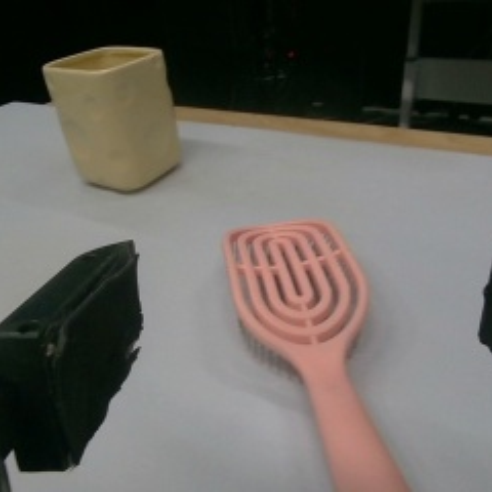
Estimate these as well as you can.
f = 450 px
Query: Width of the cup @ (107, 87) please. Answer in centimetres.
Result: roughly 9.9 cm
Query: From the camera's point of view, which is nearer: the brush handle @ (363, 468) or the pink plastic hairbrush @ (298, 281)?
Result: the brush handle
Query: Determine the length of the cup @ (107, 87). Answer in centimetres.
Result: roughly 14.0 cm
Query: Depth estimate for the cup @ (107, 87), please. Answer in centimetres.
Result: roughly 35.5 cm
